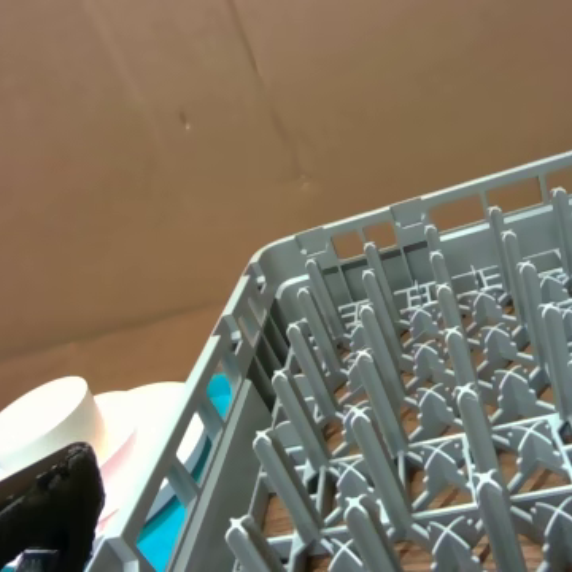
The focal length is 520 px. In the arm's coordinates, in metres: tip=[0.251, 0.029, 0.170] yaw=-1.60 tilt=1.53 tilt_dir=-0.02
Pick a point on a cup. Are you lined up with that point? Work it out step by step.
Cup: pixel (40, 420)
Spot straight below the gripper: below the image
Offset right in the image ≈ -0.255 m
Offset up in the image ≈ 0.203 m
Image right, in the arm's axes = (cos(yaw), sin(yaw)) = (cos(-1.60), sin(-1.60)) = (-0.029, -1.000)
Image up, in the arm's axes = (-sin(yaw), cos(yaw)) = (1.000, -0.029)
Move = offset right · image right + offset up · image up = -0.255 · (-0.029, -1.000) + 0.203 · (1.000, -0.029) = (0.210, 0.249) m
Goal = tip + move = (0.251, 0.029) + (0.210, 0.249) = (0.461, 0.278) m
Length of the move = √(0.210² + 0.249²) = 0.326 m
Lined up (within 0.02 m)? 0.326 ≥ 0.02, so no
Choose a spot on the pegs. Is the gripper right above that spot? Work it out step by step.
Pegs: pixel (509, 382)
Spot straight below the gripper: below the image
Offset right in the image ≈ 0.055 m
Offset up in the image ≈ 0.193 m
Image right, in the arm's axes = (cos(yaw), sin(yaw)) = (cos(-1.60), sin(-1.60)) = (-0.029, -1.000)
Image up, in the arm's axes = (-sin(yaw), cos(yaw)) = (1.000, -0.029)
Move = offset right · image right + offset up · image up = 0.055 · (-0.029, -1.000) + 0.193 · (1.000, -0.029) = (0.191, -0.061) m
Goal = tip + move = (0.251, 0.029) + (0.191, -0.061) = (0.442, -0.032) m
Length of the move = √(0.191² + (-0.061)²) = 0.201 m
Lined up (within 0.02 m)? 0.201 ≥ 0.02, so no
